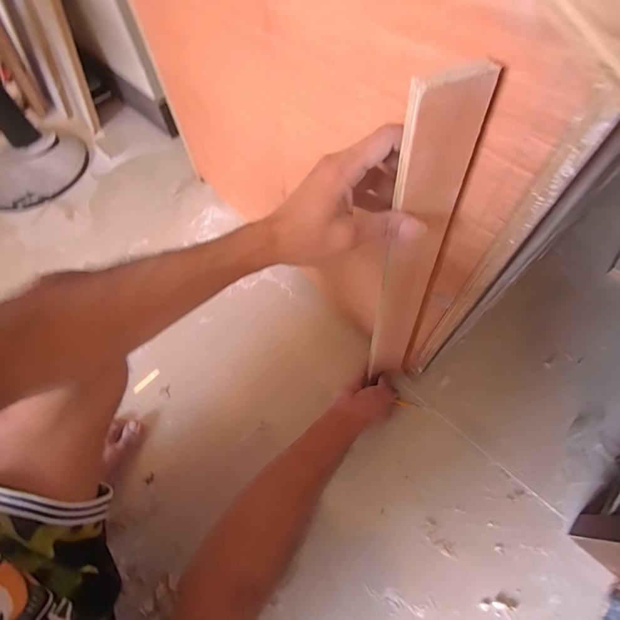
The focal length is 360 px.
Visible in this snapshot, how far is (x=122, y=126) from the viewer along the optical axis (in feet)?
3.402

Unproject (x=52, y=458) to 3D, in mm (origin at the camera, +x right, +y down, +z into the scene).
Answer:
(-255, 148, 358)

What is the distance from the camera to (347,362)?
702 millimetres

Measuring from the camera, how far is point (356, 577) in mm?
535

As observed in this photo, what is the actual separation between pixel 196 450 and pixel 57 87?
1.079 meters

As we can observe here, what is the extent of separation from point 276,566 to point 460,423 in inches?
15.50

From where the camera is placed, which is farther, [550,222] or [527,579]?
[527,579]

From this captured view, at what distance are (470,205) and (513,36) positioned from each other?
12.5cm

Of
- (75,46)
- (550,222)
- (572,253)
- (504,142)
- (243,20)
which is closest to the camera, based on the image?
(504,142)

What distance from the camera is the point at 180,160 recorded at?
0.942 m

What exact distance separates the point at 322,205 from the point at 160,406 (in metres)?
0.537

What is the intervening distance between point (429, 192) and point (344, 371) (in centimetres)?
45.8

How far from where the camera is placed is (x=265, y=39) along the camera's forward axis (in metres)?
0.392

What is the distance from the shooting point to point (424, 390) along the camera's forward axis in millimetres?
654

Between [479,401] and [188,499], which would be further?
[479,401]

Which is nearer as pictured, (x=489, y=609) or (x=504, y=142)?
(x=504, y=142)

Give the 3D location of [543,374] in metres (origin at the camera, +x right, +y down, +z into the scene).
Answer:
(0.425, 0.118, 0.658)

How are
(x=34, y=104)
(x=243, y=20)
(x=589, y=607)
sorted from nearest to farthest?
1. (x=243, y=20)
2. (x=589, y=607)
3. (x=34, y=104)

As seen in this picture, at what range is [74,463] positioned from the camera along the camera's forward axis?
37.5cm

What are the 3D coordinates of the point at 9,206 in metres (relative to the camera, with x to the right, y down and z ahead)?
(-0.742, -0.254, 0.890)

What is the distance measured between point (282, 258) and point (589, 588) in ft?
2.099

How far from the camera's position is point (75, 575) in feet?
1.289

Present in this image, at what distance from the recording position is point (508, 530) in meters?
0.547
